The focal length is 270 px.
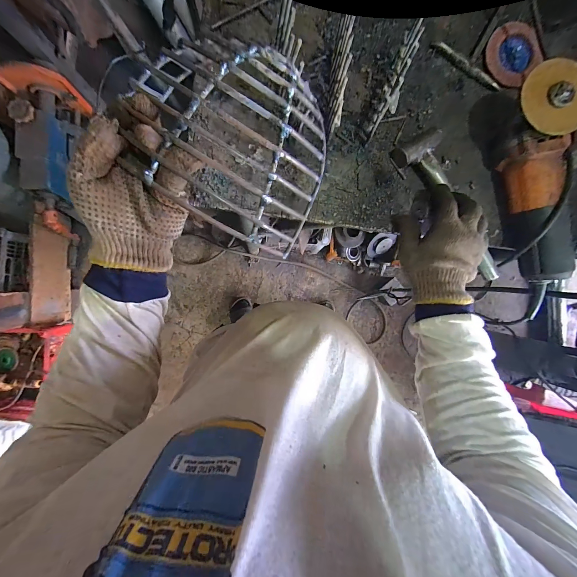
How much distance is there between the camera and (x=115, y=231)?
24.5 cm

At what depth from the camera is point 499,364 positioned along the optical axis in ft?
4.31

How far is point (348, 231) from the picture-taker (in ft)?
3.68

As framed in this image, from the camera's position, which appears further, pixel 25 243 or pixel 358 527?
pixel 25 243

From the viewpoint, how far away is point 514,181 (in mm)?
397

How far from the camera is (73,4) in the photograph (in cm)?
70.9

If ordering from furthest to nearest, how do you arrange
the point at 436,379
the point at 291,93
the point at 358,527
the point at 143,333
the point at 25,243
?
the point at 25,243 > the point at 436,379 > the point at 143,333 > the point at 291,93 > the point at 358,527

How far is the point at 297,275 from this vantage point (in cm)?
129.7

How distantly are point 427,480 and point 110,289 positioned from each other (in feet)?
1.00

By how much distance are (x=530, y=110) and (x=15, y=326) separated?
144.3 cm

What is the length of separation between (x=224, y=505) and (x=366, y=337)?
1.28 metres

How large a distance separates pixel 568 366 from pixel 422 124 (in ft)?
4.06

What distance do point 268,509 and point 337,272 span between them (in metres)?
1.20

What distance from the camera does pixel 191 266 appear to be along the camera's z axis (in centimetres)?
125.8

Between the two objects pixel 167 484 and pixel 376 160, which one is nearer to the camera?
pixel 167 484

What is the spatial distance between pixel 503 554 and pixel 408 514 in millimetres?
52

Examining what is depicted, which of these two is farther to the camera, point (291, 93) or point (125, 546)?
point (291, 93)

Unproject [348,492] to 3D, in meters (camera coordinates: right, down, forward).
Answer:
(0.038, 0.130, 0.171)

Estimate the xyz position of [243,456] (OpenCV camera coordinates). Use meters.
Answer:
(-0.029, 0.108, 0.173)

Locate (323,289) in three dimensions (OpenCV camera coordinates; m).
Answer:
(0.172, 0.006, 1.317)

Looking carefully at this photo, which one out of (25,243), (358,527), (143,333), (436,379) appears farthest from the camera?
(25,243)

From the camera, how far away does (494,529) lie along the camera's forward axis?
16.3 cm

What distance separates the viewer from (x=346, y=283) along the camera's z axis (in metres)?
1.31
